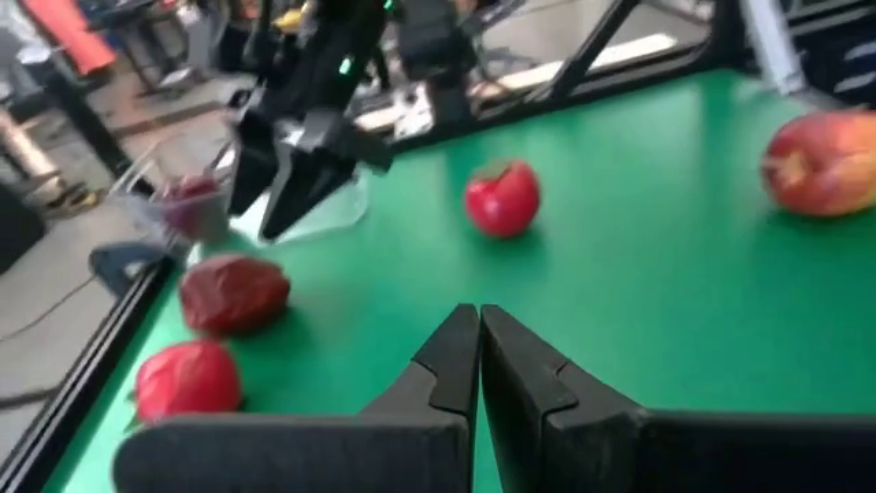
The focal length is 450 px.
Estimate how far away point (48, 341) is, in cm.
205.3
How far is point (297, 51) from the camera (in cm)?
30.2
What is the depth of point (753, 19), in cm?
50.4
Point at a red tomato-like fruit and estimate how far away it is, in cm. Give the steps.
Position in the image: (503, 196)
Opposite edges: (496, 163), (509, 237)
Span in pixels = sqrt((509 - 496)^2 + (237 - 163)^2) = 75 px
Real span: about 6.5 cm
Distance from the camera = focal length * real span / span in pixels = 450 * 6.5 / 75 = 39.0 cm
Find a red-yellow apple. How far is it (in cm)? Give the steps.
Position in the image: (819, 158)
Opposite edges: (818, 112), (818, 215)
Span in pixels = 215 - 112 = 103 px
Real span: about 7.2 cm
Distance from the camera = focal length * real span / span in pixels = 450 * 7.2 / 103 = 31.5 cm
